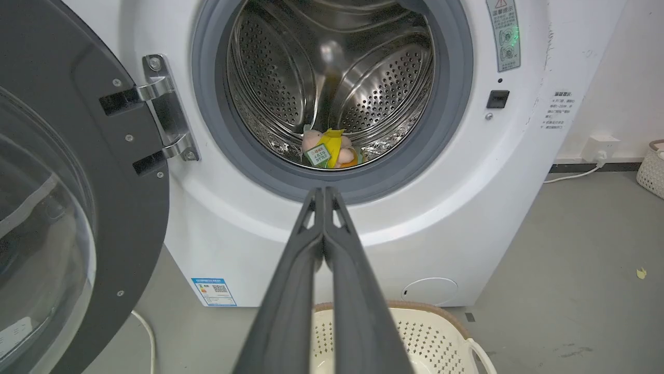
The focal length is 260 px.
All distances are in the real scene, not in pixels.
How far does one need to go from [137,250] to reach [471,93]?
0.458 metres

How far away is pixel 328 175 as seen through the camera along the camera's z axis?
1.515 ft

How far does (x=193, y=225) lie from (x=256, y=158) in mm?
160

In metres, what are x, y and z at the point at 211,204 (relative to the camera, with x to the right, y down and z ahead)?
(-0.187, 0.038, 0.402)

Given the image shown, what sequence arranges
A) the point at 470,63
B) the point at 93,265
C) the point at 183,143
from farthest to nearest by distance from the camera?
1. the point at 183,143
2. the point at 470,63
3. the point at 93,265

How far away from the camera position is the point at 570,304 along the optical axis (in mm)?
561

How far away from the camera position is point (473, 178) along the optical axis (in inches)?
14.31

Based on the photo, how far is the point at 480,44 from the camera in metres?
0.273

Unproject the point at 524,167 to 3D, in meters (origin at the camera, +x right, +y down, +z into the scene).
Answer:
(0.266, -0.019, 0.335)

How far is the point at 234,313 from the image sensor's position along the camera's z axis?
0.589 meters

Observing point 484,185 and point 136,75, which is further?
point 484,185

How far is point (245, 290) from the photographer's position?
0.529m

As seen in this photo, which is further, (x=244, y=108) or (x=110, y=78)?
(x=244, y=108)

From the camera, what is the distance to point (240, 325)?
565 mm

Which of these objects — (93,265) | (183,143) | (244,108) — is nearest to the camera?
(93,265)

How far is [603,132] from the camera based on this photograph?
2.856 feet

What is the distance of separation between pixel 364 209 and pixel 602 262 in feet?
2.424

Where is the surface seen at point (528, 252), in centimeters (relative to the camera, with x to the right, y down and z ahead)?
(55.6, 19.8, 68.3)

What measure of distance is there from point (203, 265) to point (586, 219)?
3.586 feet

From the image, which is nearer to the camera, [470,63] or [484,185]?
[470,63]

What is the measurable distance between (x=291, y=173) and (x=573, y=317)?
0.706m

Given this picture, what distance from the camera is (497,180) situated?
349 mm

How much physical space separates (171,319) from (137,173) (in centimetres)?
46.9
